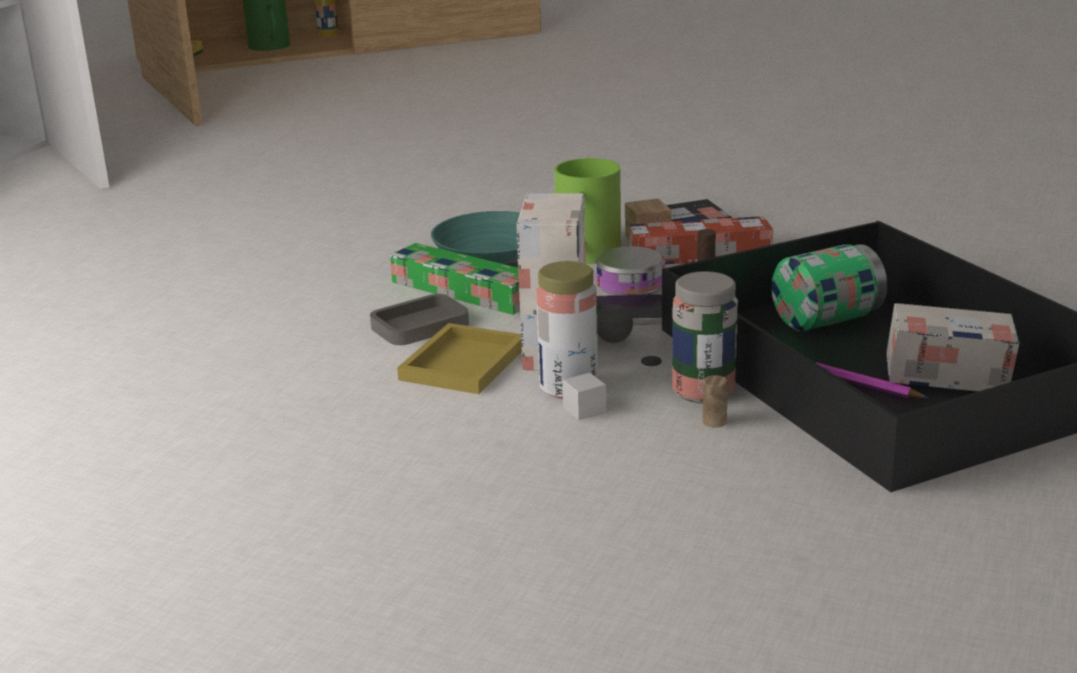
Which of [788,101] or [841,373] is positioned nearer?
[841,373]

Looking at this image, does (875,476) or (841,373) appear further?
(841,373)

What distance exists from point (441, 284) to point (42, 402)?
47.6cm

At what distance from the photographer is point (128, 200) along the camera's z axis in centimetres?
201.1

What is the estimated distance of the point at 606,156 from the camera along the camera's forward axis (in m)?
2.132

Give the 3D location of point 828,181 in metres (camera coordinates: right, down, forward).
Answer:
(0.426, -0.228, 1.983)

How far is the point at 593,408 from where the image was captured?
4.411 feet

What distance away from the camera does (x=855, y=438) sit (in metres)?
1.232

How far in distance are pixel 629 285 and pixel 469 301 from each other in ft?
0.633

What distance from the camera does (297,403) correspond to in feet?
4.579

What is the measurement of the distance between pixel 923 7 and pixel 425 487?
2.265 metres

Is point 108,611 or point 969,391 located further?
point 969,391

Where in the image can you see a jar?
[565,324]

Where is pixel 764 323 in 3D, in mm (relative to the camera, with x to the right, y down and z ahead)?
(256, -15, 1529)

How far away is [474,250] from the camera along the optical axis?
1766mm

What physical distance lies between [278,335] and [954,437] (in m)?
0.759

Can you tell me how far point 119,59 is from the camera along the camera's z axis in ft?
9.412

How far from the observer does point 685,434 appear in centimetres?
130.8
